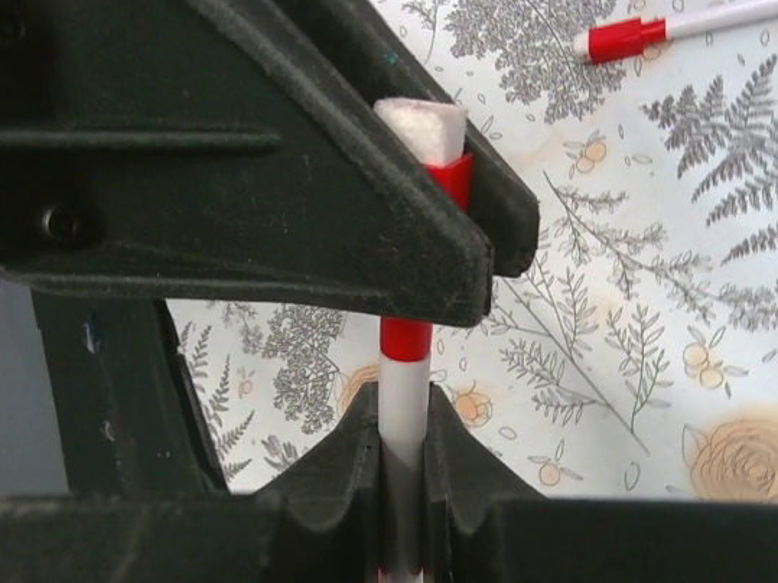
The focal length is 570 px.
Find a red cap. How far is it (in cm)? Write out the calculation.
Pixel: (617, 41)
Edges: (623, 22), (631, 55)
Size in pixels = √((631 − 623)² + (55 − 22)²) = 34 px
Real size ≈ 1.5 cm
Distance from the camera = focal length × real size ÷ size in pixels = 570 × 1.5 ÷ 34 = 25.1 cm
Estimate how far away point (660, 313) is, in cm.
23.4
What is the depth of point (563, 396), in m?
0.247
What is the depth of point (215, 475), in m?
0.339
